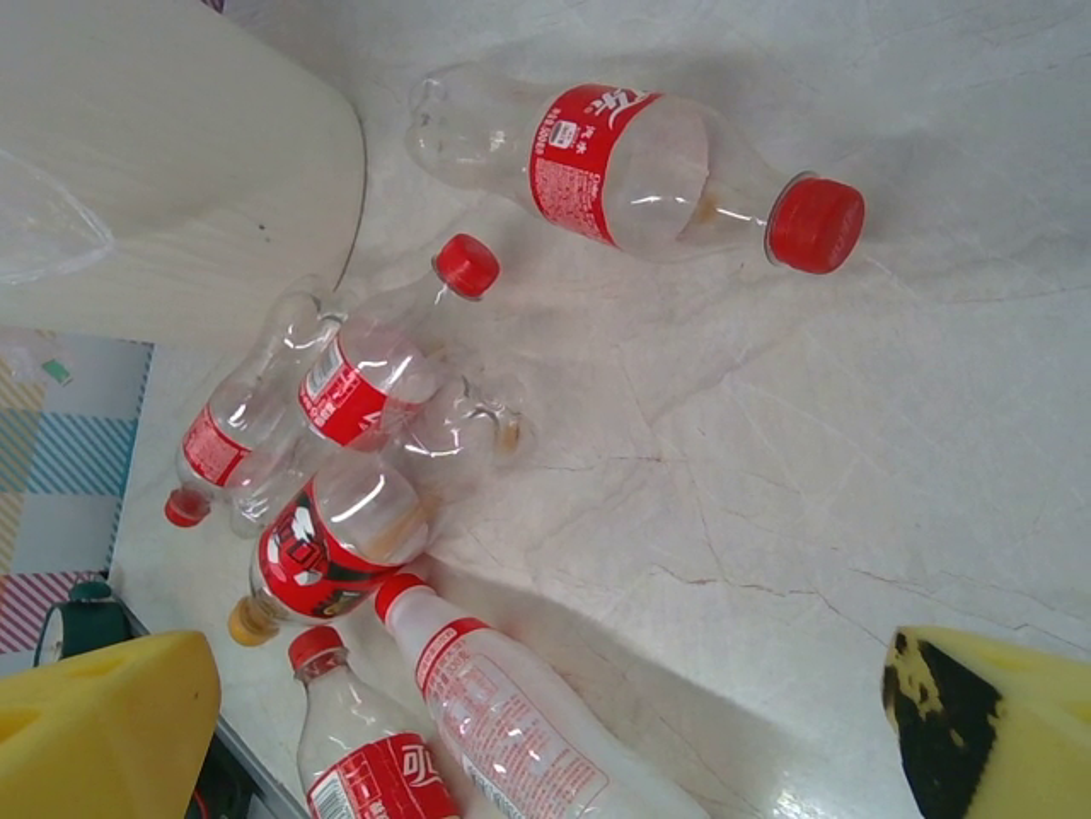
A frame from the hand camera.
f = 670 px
### Suppose a robot labels objects in order along a horizontal pass, and the white-labelled bottle @ (x=532, y=746) gets a later label than the red cap @ (x=815, y=222). Did it start at the left or right?
right

### Which direction, left or right, would the white-labelled bottle @ (x=532, y=746) need to go to end up on the other side of the red cap @ (x=815, y=222) as seen by the camera?
right

### Would the red cap @ (x=815, y=222) have a smaller row number than the white-labelled bottle @ (x=532, y=746) in an image array where row 0 is the top?
yes

### If the items were listed from top to bottom as they appear in the image, would the white-labelled bottle @ (x=532, y=746) come before the red cap @ (x=815, y=222)?
no

